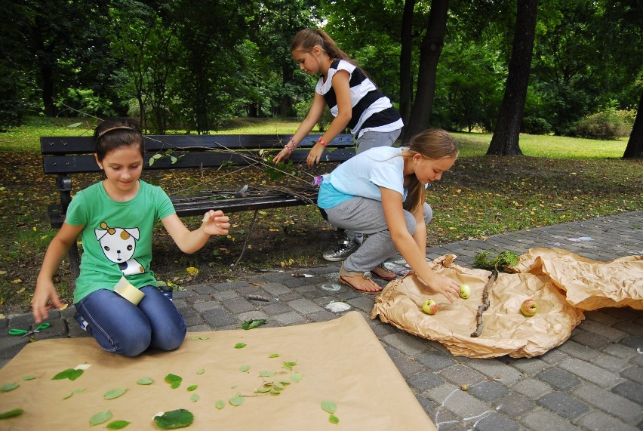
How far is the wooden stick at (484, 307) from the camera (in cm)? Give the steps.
Edges: (494, 270), (475, 337)
Actual size parallel to the image plane ≈ 41.1 cm
Size in the image = sqrt((494 - 475)^2 + (337 - 270)^2) = 70 px
Focal length ≈ 470 px
Depth = focal length * actual size / size in the image = 470 * 41.1 / 70 = 276.0 cm
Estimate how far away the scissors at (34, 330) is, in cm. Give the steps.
Edges: (8, 333), (50, 325)
Actual size parallel to the image plane ≈ 24.0 cm
Size in the image = sqrt((50 - 8)^2 + (333 - 325)^2) = 43 px
Depth = focal length * actual size / size in the image = 470 * 24.0 / 43 = 262.3 cm
